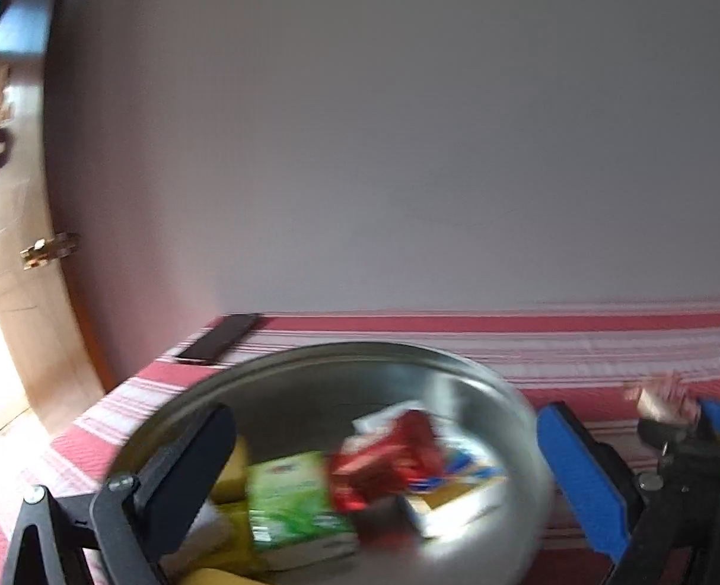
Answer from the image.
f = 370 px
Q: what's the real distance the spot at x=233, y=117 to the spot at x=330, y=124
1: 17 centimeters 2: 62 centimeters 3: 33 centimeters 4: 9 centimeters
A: 1
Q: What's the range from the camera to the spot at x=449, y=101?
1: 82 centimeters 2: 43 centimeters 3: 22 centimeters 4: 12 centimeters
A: 2
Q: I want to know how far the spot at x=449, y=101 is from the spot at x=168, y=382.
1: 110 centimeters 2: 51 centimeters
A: 2
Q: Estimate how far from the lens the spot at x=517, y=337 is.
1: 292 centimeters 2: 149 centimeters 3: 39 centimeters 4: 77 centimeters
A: 3
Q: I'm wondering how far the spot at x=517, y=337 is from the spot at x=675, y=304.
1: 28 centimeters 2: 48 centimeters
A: 1
